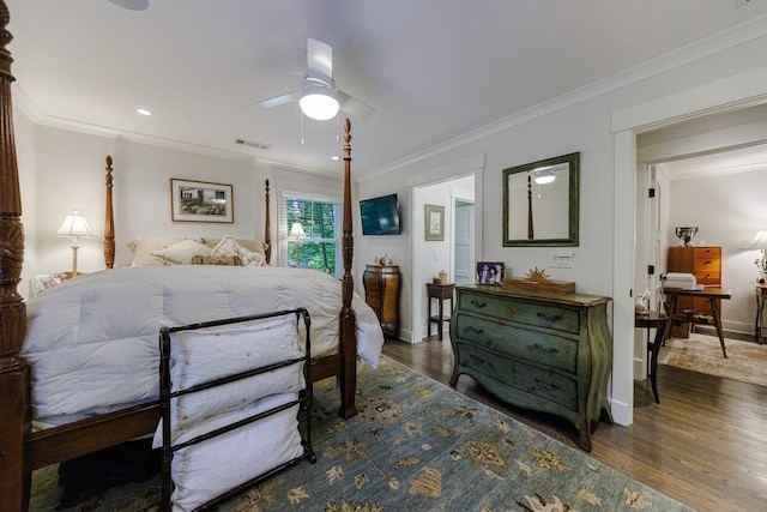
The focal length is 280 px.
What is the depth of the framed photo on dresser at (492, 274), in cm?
286.9
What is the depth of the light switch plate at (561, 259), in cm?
243.4
